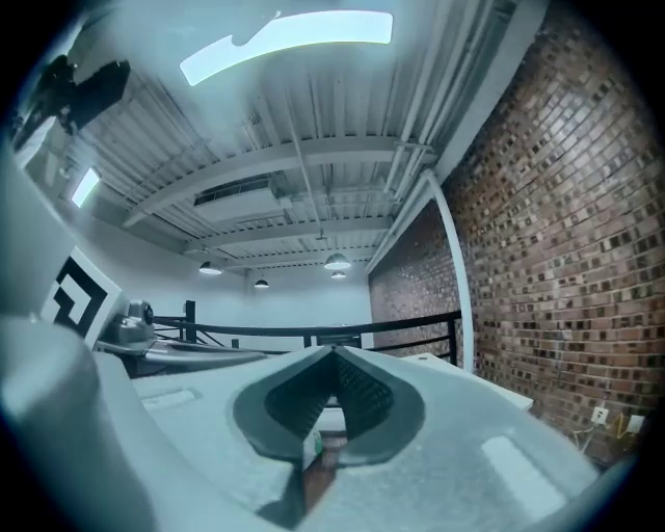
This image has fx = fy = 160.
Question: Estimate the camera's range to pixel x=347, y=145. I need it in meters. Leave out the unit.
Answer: 1.510

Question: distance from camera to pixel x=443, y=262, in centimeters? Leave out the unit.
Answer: 171.8

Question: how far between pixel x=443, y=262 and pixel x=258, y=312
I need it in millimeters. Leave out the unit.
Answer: 5718

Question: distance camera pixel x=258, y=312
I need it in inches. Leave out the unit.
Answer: 208.6

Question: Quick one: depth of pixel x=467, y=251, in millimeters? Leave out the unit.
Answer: 1292

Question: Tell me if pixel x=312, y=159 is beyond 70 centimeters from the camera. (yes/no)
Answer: yes

